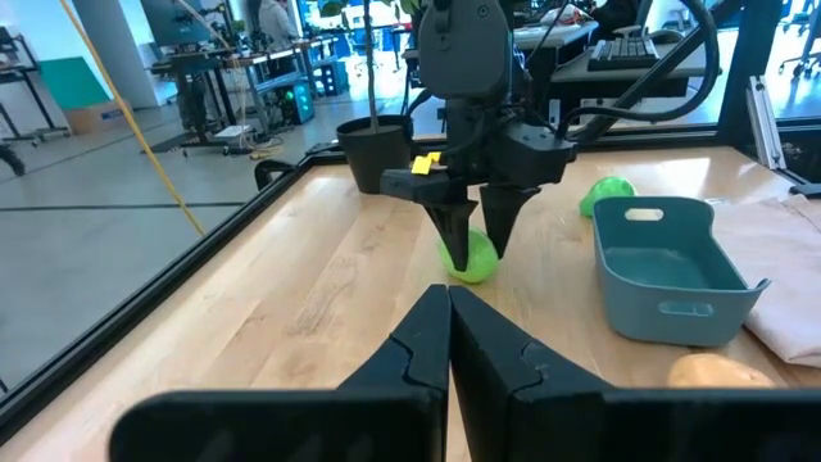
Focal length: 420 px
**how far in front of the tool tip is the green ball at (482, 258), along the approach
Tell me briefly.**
Something like 26.7 cm.

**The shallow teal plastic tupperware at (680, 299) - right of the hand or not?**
yes

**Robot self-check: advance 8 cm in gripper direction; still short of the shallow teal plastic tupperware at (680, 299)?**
yes

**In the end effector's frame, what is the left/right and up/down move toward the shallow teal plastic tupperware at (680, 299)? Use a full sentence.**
It's 17.3 cm right and 8.4 cm down in the gripper's frame.

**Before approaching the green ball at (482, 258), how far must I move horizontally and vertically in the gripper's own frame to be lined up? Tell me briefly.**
Move 5.4 cm right and 10.0 cm down.

